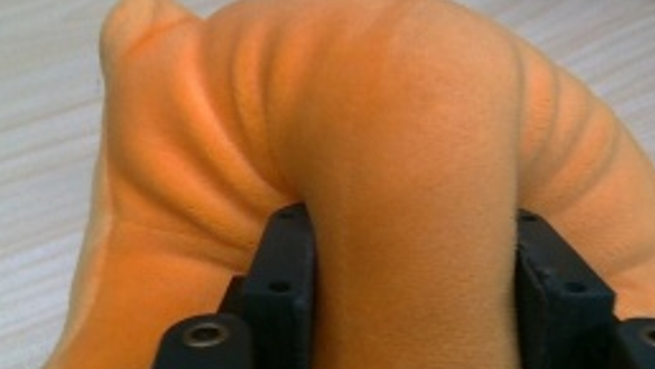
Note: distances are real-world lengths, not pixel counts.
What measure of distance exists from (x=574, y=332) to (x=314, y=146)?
0.164 feet

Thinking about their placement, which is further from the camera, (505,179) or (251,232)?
(251,232)

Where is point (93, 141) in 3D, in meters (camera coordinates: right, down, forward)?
(-0.084, -0.015, 0.206)

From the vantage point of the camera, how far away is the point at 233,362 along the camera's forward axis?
0.065 metres

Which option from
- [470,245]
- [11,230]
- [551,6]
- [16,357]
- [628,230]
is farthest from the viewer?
[551,6]

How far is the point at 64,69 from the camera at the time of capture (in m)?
0.226

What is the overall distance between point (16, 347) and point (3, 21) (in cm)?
14.6

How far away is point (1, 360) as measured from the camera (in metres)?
0.164

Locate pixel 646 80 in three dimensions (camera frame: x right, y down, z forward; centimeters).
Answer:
(12.4, -4.0, 21.0)

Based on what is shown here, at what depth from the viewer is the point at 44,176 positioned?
0.199 meters

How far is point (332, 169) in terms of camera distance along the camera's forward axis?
0.091 m

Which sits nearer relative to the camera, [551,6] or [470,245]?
[470,245]

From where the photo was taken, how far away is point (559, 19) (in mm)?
230

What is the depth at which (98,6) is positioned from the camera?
9.63 inches

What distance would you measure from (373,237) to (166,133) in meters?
0.060

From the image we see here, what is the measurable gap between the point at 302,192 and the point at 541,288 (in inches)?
1.75

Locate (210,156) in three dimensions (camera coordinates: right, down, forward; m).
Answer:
(-0.024, -0.006, 0.116)

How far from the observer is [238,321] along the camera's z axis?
0.072m

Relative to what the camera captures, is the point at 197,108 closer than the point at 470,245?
No

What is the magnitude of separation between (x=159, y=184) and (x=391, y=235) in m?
0.061

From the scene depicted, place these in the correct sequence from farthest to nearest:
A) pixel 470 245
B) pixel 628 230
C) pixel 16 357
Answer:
1. pixel 16 357
2. pixel 628 230
3. pixel 470 245

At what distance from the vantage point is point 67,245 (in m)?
0.183
